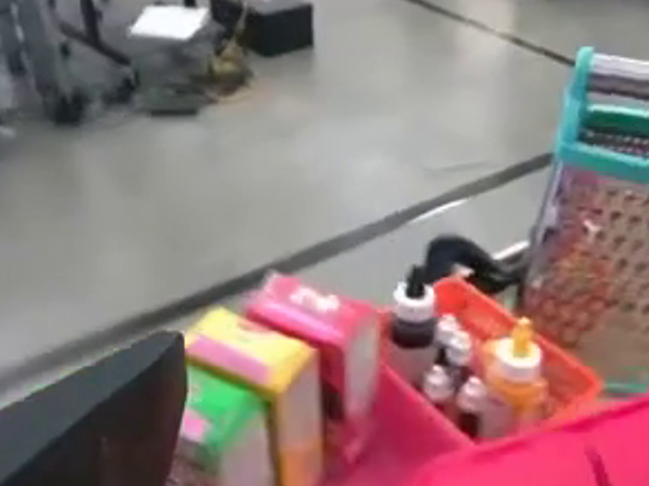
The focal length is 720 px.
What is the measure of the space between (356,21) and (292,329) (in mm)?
3737

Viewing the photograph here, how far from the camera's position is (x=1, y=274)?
2.138m

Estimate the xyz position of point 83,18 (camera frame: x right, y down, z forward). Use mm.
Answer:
(-1096, -1027, 3350)

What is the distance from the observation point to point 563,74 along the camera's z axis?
3.332 metres

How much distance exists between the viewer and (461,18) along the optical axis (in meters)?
3.951

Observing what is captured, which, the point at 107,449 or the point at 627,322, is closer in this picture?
the point at 107,449

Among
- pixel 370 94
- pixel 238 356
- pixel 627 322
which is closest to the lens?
pixel 238 356

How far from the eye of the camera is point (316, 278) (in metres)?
2.114

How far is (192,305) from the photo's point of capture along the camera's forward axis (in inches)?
79.12

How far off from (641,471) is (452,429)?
28.2 cm

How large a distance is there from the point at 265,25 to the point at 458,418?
319.7 cm

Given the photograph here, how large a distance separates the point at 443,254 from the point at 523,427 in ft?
0.716

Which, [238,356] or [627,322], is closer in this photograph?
[238,356]

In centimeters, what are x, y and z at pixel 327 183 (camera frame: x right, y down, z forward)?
(1.7, -21.2, 255.2)

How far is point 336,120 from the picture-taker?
294.9cm

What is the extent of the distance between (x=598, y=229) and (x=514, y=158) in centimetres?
228.9

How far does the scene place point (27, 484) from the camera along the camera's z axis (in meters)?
0.069

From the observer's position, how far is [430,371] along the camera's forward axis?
0.510 m

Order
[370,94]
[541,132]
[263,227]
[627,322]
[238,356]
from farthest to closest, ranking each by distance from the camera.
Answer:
[370,94] > [541,132] > [263,227] > [627,322] > [238,356]

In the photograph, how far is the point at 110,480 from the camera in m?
0.085

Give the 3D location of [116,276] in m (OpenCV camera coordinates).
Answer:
(-0.595, 0.096, 2.119)

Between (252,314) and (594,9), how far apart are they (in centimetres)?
420.2

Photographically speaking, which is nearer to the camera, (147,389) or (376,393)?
(147,389)
